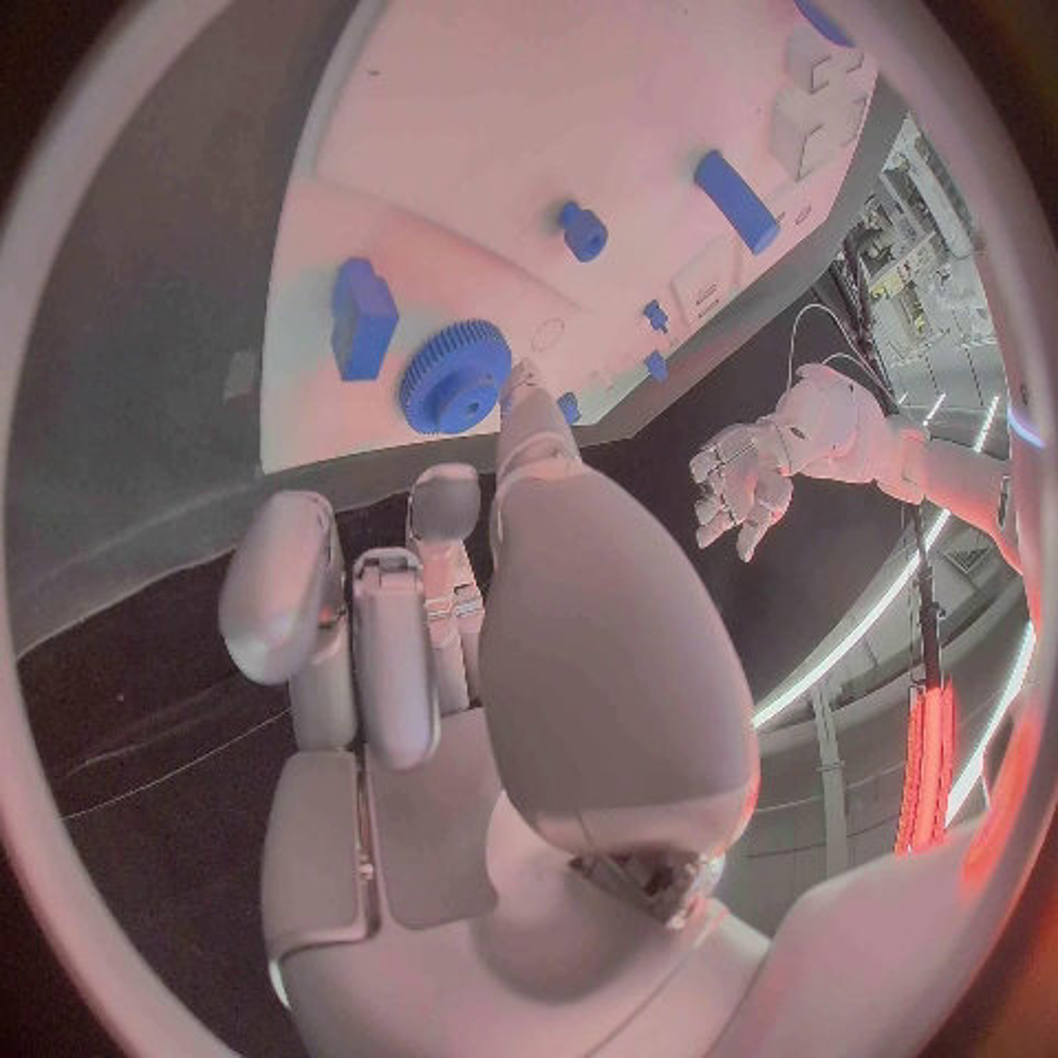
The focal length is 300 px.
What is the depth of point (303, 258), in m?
0.056
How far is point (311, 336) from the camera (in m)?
0.079
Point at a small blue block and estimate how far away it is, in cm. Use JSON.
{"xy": [362, 316], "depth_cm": 6.1}
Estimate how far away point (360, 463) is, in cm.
17.2
